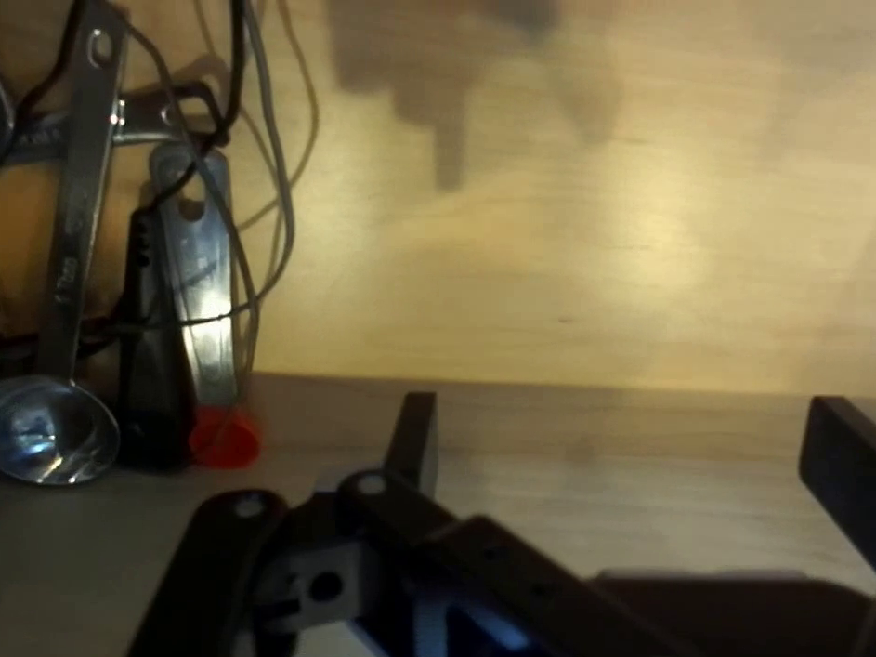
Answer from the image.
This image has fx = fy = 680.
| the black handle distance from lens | 21cm. |
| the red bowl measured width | 2cm. |
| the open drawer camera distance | 23cm. |
